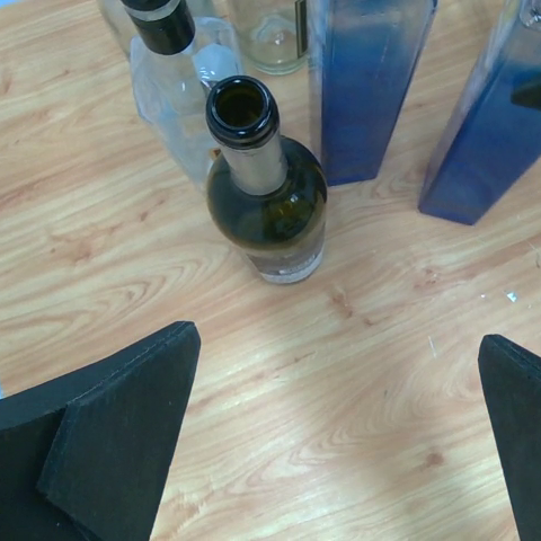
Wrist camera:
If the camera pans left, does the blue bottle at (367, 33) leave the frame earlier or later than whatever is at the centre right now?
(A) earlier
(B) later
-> (A)
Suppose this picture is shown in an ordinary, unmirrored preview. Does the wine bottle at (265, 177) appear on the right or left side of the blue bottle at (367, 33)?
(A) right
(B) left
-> (B)
